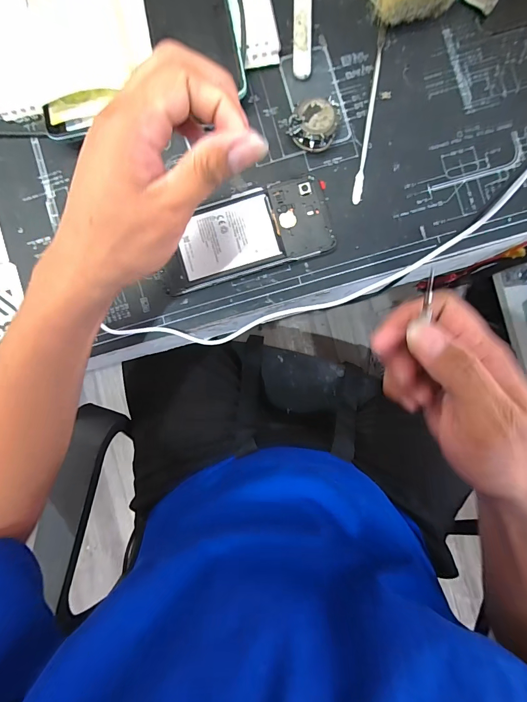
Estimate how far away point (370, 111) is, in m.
0.309
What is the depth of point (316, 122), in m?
0.294
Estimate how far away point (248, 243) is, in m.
0.308
